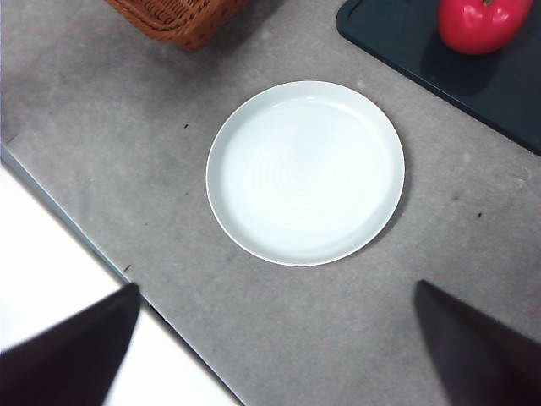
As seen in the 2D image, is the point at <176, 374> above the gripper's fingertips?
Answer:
No
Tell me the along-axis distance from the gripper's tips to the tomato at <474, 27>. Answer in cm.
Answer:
Roughly 25.8 cm
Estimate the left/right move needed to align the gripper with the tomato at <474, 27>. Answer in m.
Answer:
0.170 m to the right
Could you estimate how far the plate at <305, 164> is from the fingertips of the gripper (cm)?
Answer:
Roughly 25.9 cm
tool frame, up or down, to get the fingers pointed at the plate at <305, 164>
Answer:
Down
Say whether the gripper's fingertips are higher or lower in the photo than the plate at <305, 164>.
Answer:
Lower
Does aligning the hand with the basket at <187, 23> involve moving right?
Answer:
No
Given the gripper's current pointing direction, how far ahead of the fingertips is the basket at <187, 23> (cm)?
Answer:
Roughly 30.5 cm
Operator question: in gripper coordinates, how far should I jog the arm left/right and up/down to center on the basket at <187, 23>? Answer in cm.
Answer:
8.8 cm to the left, 9.9 cm up
